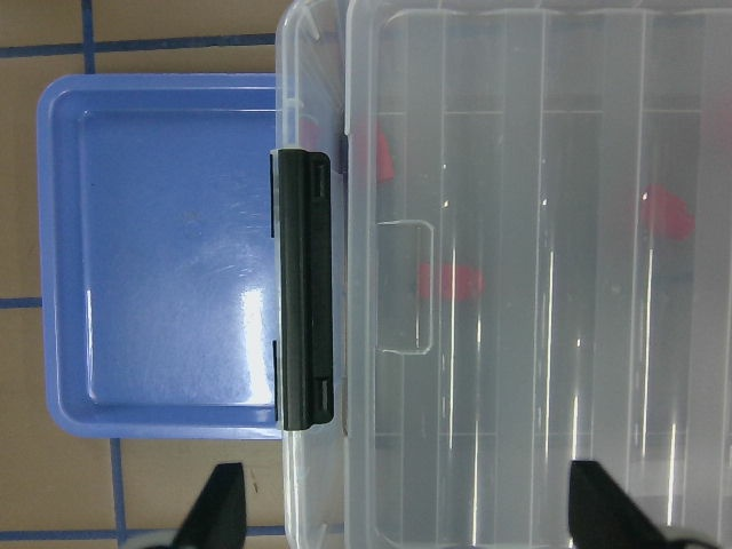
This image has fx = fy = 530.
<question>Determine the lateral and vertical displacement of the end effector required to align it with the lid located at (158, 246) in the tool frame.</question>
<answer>Left by 21.6 centimeters / up by 4.9 centimeters</answer>
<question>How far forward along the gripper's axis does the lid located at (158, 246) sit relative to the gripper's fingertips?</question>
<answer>35.7 centimeters</answer>
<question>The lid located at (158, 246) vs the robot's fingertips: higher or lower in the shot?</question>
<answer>Higher</answer>
